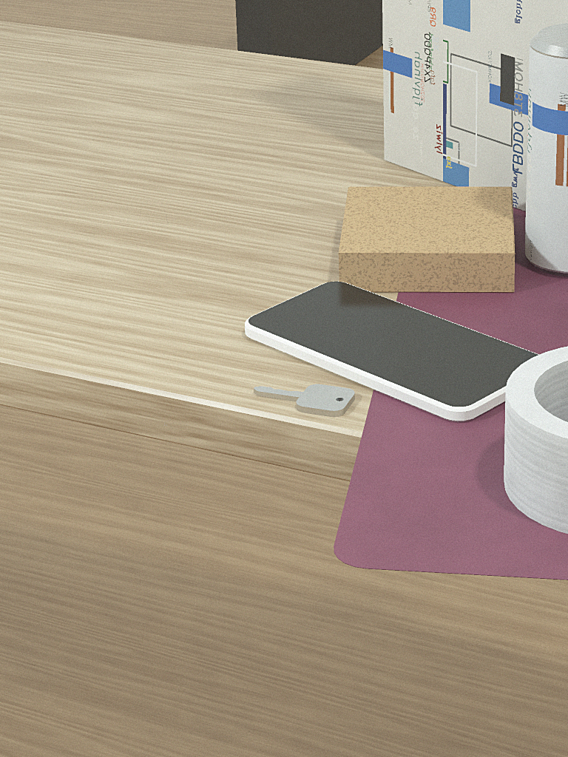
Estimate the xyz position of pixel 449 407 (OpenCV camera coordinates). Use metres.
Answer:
(0.081, 0.014, 1.007)

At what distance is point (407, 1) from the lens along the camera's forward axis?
4.141 ft

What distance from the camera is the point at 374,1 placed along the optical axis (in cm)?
346.8

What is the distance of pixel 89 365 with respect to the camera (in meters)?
1.079

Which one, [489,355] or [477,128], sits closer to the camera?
[489,355]

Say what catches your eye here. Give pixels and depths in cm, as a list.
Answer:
- box (428,239): 114.7 cm
- key (314,398): 102.9 cm

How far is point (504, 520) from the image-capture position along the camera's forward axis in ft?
3.035

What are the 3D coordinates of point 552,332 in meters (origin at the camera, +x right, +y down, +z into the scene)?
(0.143, -0.025, 1.095)

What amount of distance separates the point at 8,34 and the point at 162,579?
65.7 cm

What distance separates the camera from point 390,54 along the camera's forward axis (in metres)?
1.290

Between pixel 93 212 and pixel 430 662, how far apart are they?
779 mm

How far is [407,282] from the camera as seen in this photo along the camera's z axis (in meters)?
1.142

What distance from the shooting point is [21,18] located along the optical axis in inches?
147.67

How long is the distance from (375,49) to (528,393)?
2639 mm

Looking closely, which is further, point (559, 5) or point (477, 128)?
point (477, 128)

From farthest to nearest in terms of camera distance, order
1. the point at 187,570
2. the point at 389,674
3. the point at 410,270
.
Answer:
the point at 187,570
the point at 389,674
the point at 410,270

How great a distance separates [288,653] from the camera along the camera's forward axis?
1927 mm

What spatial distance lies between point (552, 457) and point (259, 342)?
0.240 m
